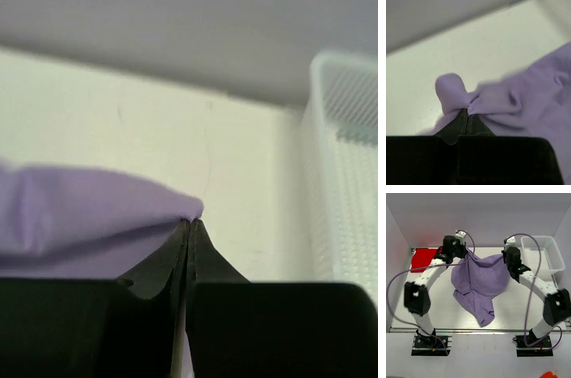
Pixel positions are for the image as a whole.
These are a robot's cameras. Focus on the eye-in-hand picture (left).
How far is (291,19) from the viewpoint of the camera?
368 millimetres

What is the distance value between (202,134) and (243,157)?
2.62 inches

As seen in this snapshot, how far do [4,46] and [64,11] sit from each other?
0.123 metres

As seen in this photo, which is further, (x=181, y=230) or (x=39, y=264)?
(x=39, y=264)

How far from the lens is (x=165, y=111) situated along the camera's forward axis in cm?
45.6

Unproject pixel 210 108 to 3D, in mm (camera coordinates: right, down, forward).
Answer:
(33, -123, 473)

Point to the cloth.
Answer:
(70, 208)

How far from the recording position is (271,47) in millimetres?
406

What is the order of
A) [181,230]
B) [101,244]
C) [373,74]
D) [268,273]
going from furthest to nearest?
1. [373,74]
2. [268,273]
3. [101,244]
4. [181,230]

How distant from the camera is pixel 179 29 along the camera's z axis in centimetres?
39.7

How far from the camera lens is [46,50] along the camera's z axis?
0.449 m

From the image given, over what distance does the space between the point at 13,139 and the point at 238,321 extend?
17.33 inches

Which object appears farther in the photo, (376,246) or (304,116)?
(304,116)

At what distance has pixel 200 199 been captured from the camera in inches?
15.82

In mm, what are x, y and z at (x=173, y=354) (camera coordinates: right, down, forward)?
(-3, 37, 69)

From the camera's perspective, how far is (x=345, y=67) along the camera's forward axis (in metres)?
0.403

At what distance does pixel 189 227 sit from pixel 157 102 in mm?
363

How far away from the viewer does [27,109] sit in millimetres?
421
